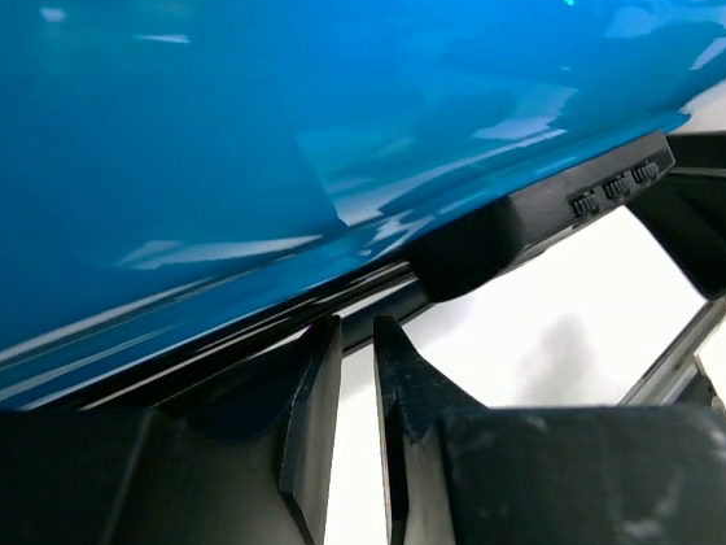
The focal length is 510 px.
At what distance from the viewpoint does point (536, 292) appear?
37.8 cm

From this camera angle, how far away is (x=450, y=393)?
0.281 feet

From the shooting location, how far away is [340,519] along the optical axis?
0.249 meters

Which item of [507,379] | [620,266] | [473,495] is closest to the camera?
[473,495]

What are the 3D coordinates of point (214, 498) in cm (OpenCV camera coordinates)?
(-1.5, 2.3, 5.1)

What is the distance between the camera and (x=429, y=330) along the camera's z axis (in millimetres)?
311

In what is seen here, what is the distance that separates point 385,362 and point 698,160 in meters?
0.232

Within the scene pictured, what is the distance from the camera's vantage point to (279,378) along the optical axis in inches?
3.75

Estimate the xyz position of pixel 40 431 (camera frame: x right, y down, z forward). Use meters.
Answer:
(-0.021, 0.011, 0.034)

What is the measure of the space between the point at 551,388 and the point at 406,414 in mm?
319

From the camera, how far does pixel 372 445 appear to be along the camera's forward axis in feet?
0.884

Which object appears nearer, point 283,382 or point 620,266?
point 283,382

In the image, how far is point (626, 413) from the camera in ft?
0.110

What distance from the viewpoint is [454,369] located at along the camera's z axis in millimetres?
314

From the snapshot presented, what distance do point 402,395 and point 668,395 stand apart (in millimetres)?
465

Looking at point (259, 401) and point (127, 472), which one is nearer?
point (127, 472)

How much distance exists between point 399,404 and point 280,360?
34mm

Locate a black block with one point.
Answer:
[615, 187]
